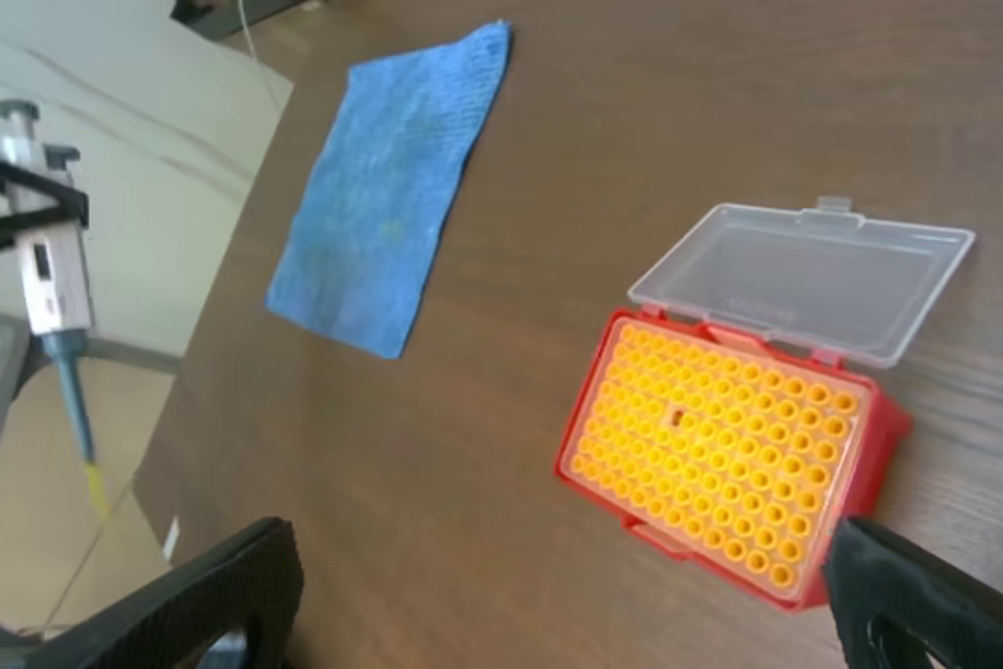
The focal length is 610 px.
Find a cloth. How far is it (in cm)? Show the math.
Pixel: (355, 262)
Edges: (329, 337), (434, 47)
Size in pixels = √((434 − 329)² + (337 − 47)²) = 308 px
Real size ≈ 30.2 cm
Depth = focal length × real size / size in pixels = 610 × 30.2 / 308 = 59.8 cm
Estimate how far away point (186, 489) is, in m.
0.702
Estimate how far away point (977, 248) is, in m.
0.249
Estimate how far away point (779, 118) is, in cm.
32.8
